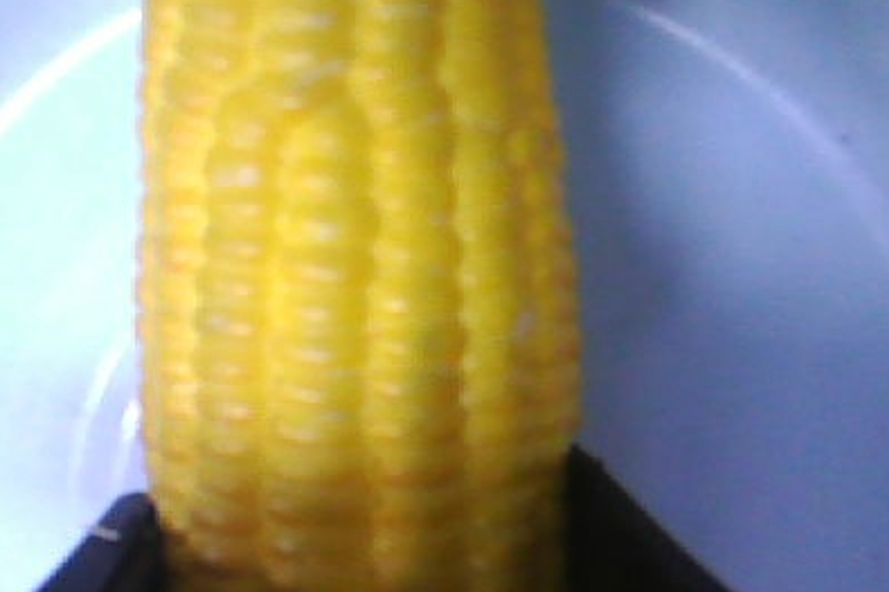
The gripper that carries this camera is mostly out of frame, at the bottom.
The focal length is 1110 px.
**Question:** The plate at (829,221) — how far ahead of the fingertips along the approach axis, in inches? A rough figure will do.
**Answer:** 1 in

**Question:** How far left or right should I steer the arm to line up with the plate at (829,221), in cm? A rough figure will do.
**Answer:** 5 cm to the right

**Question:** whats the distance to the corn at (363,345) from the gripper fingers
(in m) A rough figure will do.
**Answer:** 0.03 m

